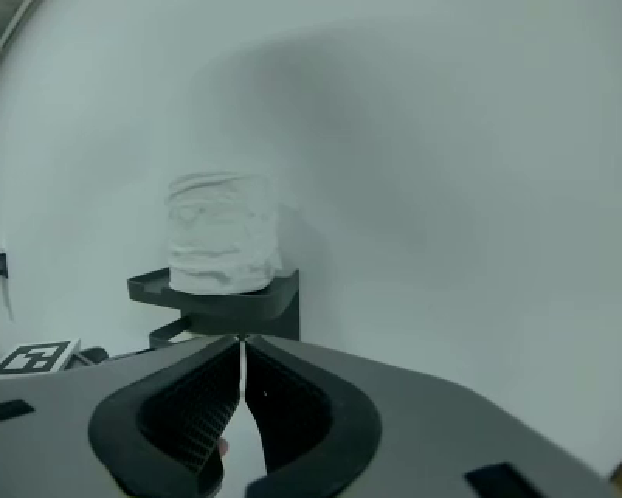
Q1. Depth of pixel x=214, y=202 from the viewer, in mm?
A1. 165

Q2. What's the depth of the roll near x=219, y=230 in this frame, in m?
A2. 0.168

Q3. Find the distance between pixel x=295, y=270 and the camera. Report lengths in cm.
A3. 25.3

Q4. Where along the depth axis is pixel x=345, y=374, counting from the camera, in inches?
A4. 3.1

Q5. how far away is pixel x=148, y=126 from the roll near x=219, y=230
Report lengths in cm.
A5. 24.4

